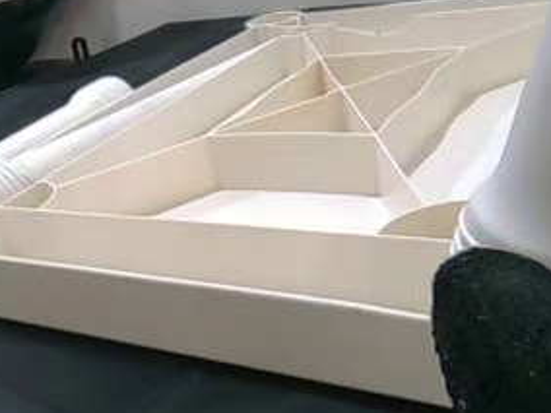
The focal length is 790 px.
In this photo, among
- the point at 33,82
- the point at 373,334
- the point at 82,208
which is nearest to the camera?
the point at 373,334

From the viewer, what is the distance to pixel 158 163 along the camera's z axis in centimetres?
45.6

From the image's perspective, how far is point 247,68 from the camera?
0.574 meters

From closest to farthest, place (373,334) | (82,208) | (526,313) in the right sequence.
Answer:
1. (526,313)
2. (373,334)
3. (82,208)

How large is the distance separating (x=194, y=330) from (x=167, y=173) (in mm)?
162

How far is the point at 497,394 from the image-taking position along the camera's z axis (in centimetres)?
8.5

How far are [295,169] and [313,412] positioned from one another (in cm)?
18.7

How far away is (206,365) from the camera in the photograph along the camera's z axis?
0.317 metres

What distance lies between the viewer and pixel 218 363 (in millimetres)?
317

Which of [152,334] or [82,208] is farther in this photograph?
[82,208]

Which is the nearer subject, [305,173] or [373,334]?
[373,334]

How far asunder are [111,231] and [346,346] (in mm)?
145

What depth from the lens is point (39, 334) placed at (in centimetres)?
35.5

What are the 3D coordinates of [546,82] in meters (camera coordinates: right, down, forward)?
(0.063, -0.029, 0.202)

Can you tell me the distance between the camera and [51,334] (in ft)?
1.160

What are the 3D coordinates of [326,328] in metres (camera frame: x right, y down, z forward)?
(0.017, 0.043, 0.283)

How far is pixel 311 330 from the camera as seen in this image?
0.939 ft

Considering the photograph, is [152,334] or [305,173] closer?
[152,334]

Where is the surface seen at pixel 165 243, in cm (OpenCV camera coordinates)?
(-5.1, 1.6, 35.8)

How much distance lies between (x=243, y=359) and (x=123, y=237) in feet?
0.328

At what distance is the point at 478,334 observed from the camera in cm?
9.0

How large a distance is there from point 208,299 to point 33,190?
0.176 meters
